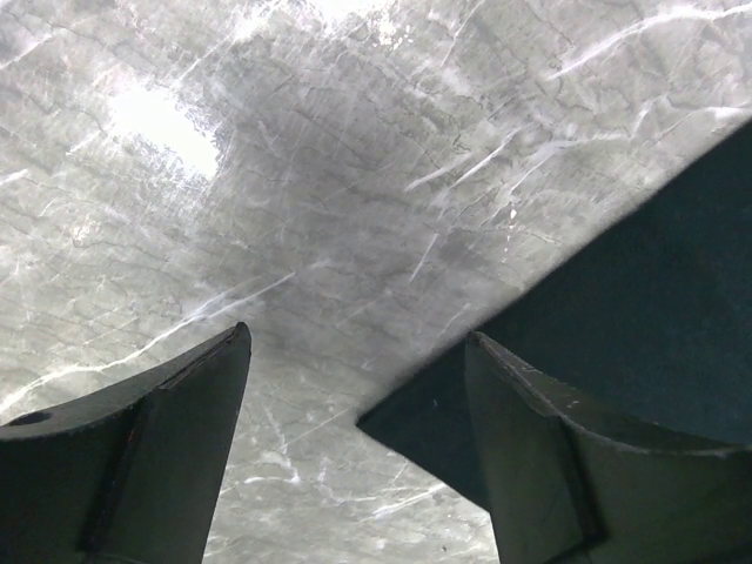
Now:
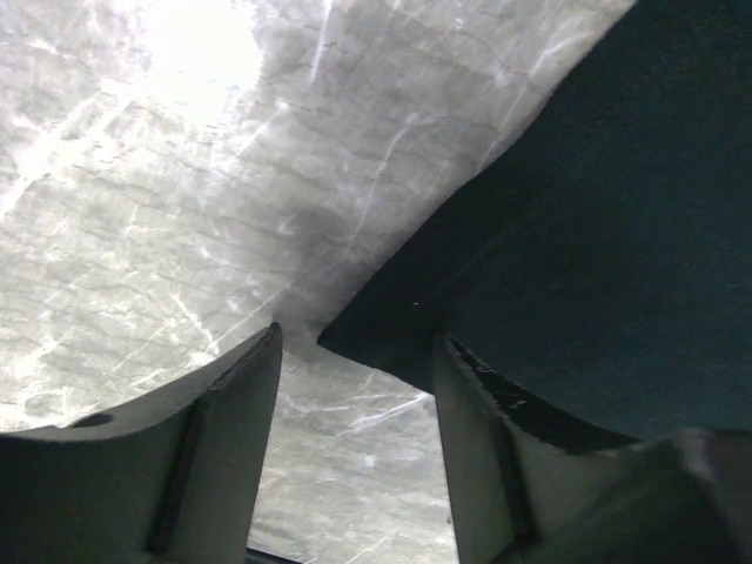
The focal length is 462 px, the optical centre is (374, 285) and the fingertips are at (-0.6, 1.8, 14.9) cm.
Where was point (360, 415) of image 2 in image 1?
[383, 504]
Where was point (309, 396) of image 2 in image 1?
[347, 488]
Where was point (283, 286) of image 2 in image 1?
[353, 404]
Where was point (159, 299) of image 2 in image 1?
[253, 410]
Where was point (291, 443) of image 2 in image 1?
[320, 529]
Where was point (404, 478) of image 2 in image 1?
[405, 559]
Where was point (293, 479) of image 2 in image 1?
[310, 562]
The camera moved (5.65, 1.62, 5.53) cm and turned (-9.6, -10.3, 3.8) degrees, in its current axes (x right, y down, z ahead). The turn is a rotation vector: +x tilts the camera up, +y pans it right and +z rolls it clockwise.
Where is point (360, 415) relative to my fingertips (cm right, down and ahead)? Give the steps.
Same point in image 1: (383, 504)
Lens distortion: small
With the camera's turn undone = (383, 504) rotated by (9.6, 10.3, -3.8) degrees = (476, 415)
Parallax in x = 476 - 360 = 116 px
Pixels from centre = 476 - 374 = 102 px
Depth = (focal length × move right - pixels from centre × move ahead) / parallax = (462 × 5.65 - 102 × 5.53) / 116 = (2610.3 - 564.06) / 116 = 2046.24 / 116 = 17.6 cm
Right of the camera = (x - centre x) × depth / focal length = (360 - 374) × 17.6 / 462 = -0.5 cm
Down from the camera = (y - centre y) × depth / focal length = (415 - 285) × 17.6 / 462 = 5.0 cm
Offset = (right, down, depth) - fingertips = (-0.5, 5.0, 17.6) - (-0.6, 1.8, 14.9) = (0.1, 3.2, 2.7) cm
Between the fingers? no
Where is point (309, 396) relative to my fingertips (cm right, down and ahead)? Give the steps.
Same point in image 1: (347, 488)
Lens distortion: small
With the camera's turn undone = (347, 488) rotated by (9.6, 10.3, -3.8) degrees = (440, 401)
Parallax in x = 440 - 309 = 131 px
Pixels from centre = 440 - 374 = 66 px
Depth = (focal length × move right - pixels from centre × move ahead) / parallax = (462 × 5.65 - 66 × 5.53) / 131 = (2610.3 - 364.98) / 131 = 2245.32 / 131 = 17.1 cm
Right of the camera = (x - centre x) × depth / focal length = (309 - 374) × 17.1 / 462 = -2.4 cm
Down from the camera = (y - centre y) × depth / focal length = (396 - 285) × 17.1 / 462 = 4.1 cm
Offset = (right, down, depth) - fingertips = (-2.4, 4.1, 17.1) - (-0.6, 1.8, 14.9) = (-1.8, 2.3, 2.2) cm
Between the fingers? no
